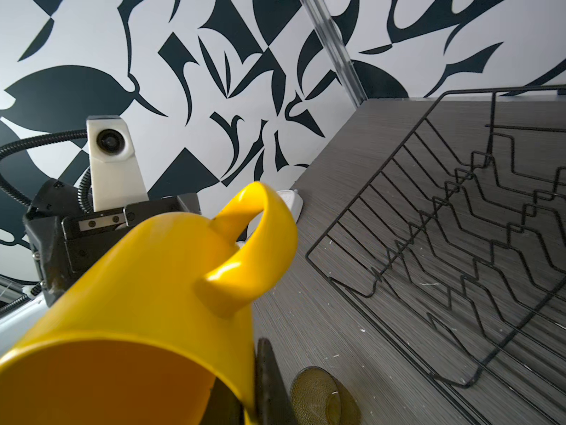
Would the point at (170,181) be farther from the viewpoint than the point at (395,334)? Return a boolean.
true

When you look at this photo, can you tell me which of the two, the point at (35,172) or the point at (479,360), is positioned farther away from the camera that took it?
Of the pair the point at (35,172) and the point at (479,360), the one farther out is the point at (35,172).

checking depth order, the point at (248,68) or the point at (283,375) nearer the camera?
In the depth comparison of the point at (248,68) and the point at (283,375), the closer one is the point at (283,375).

